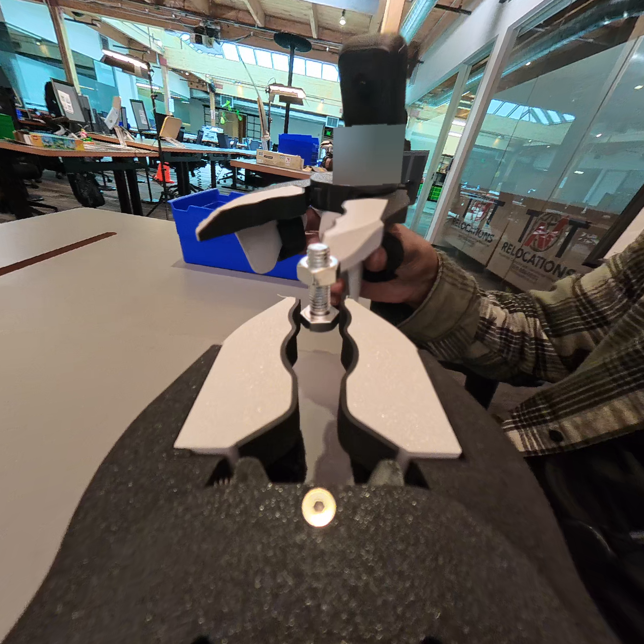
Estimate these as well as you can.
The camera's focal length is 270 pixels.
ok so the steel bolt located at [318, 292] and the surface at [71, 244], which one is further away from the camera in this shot surface at [71, 244]
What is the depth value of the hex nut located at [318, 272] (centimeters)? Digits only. 11.4
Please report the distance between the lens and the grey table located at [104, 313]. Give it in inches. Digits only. 12.7
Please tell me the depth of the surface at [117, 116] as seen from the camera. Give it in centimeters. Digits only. 224.9
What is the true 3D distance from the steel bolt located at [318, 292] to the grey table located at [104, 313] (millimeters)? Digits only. 328
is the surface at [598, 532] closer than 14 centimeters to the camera no
